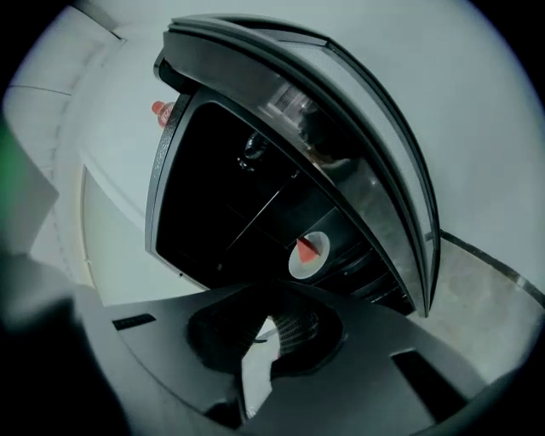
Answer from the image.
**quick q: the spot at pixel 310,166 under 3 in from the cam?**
No

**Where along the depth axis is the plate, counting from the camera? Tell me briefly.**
It's about 13.1 in away.

